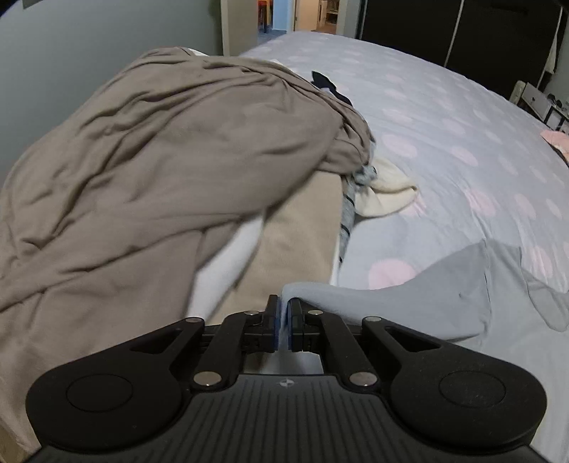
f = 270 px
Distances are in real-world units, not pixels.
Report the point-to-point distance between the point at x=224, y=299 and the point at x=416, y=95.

I get 783 mm.

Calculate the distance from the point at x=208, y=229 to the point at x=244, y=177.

Approximately 39 mm.

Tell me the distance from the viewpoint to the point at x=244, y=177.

Roughly 156 mm from the viewpoint.

